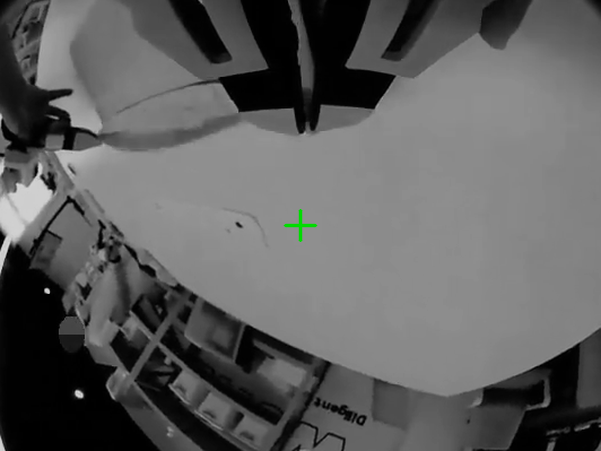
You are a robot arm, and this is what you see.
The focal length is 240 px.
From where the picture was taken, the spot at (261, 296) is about 452 millimeters away.
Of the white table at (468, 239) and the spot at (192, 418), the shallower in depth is the white table at (468, 239).
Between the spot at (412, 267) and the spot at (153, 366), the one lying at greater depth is the spot at (153, 366).
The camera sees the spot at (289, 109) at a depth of 87 millimeters.
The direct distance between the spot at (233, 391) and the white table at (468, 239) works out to 2625 millimeters.
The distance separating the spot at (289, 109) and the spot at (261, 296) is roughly 416 millimeters.
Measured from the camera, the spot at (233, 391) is 1972 millimeters away.
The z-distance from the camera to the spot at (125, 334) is 2040 millimeters.
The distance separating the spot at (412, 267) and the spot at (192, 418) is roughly 2678 millimeters.
